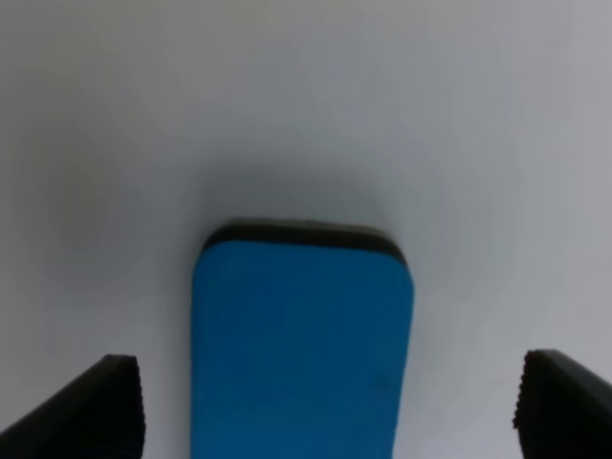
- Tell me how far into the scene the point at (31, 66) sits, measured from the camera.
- roughly 5 inches
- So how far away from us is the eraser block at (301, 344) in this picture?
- roughly 5 inches
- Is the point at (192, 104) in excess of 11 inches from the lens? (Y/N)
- N
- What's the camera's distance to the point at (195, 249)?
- roughly 5 inches
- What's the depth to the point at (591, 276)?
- roughly 5 inches
